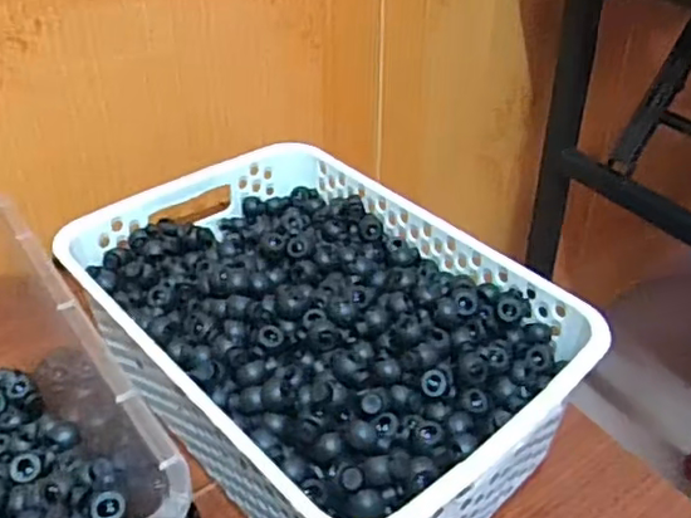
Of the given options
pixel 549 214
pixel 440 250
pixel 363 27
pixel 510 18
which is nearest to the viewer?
pixel 440 250

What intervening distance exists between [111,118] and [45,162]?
6.0 centimetres

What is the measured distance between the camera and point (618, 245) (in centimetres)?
115.6

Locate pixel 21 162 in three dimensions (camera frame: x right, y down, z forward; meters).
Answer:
(-0.250, -0.077, 0.589)

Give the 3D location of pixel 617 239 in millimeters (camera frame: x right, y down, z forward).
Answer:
(444, -33, 1151)

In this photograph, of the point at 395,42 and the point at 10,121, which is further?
the point at 395,42

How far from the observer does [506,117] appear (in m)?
0.90

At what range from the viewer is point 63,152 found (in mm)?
601

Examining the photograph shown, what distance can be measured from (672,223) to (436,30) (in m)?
0.33

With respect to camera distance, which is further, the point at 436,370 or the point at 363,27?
the point at 363,27

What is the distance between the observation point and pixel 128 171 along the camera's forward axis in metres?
0.64

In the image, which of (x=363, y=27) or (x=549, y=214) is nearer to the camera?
(x=363, y=27)

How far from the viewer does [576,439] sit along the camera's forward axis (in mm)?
478

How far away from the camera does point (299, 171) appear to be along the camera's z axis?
0.58m

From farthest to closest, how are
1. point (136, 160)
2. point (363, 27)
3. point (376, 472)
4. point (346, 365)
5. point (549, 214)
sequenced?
point (549, 214)
point (363, 27)
point (136, 160)
point (346, 365)
point (376, 472)

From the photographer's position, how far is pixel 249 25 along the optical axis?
63.2cm

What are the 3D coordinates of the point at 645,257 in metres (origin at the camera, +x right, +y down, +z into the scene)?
(0.499, -0.004, 1.174)

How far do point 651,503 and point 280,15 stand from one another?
484mm

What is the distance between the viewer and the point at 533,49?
841mm

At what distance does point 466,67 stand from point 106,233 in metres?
0.46

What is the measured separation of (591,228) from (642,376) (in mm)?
289

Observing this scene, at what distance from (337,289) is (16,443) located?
0.683 ft

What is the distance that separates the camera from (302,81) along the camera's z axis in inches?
27.23
